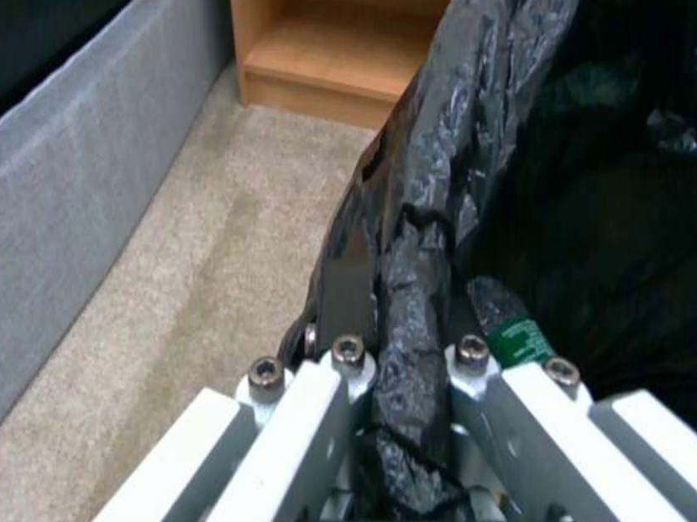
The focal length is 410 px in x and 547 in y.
(1) Identify the one closer to the camera: the point at <285, 89> or the point at <653, 355>.
Solution: point at <653, 355>
(2) Report the depth value at the point at <686, 206>. Report lengths in inches. Just the number.
Solution: 7.5
(3) Which one's further back, the point at <351, 366> or the point at <12, 166>?
Solution: point at <12, 166>
(4) I want the depth gap: how far behind the point at <130, 68> is the point at <191, 200> in inches? Just the number.
Solution: 3.7
(5) If you stretched a string from the point at <191, 200> straight to the point at <686, 206>, how long would it be in inches? Just the number.
Solution: 23.9
